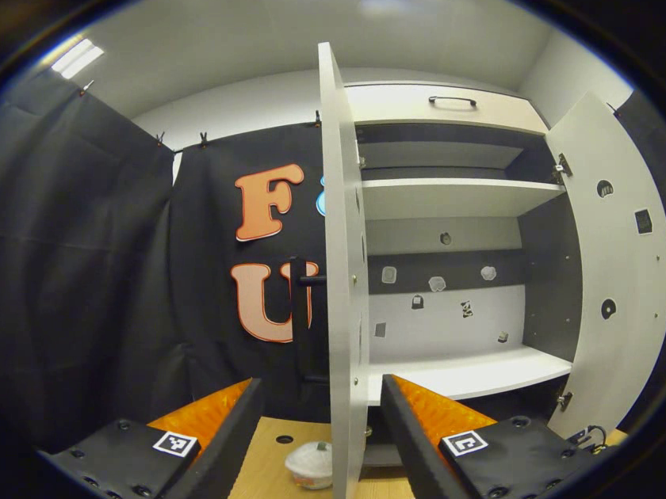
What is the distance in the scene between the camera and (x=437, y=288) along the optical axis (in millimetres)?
662

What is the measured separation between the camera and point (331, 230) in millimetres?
184

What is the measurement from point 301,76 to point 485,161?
56.43 inches

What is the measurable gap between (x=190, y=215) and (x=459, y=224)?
3.448ft

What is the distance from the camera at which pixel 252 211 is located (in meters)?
0.96

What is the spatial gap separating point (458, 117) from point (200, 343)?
123.4cm

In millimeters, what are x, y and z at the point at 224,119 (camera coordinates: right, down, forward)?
(-685, -978, 1338)

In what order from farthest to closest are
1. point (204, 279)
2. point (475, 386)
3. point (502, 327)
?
point (204, 279) → point (502, 327) → point (475, 386)

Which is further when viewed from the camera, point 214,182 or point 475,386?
point 214,182

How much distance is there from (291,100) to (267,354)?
1.58 metres

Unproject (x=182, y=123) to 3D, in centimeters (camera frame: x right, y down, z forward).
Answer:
(-106.3, -106.5, 138.1)

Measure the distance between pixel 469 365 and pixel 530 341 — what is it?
243mm

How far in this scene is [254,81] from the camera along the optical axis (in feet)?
4.57

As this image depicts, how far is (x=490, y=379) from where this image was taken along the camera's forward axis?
43.2 centimetres

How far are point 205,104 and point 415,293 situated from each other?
1917 millimetres

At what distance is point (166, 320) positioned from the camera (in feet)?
2.71

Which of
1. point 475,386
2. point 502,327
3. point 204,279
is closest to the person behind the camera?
point 475,386

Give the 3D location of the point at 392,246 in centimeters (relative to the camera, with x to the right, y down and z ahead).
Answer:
(16.5, -1.0, 69.6)

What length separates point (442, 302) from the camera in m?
0.65

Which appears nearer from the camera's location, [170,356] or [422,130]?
[422,130]

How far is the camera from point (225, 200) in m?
0.99

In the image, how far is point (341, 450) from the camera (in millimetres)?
147

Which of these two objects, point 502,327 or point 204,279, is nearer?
point 502,327
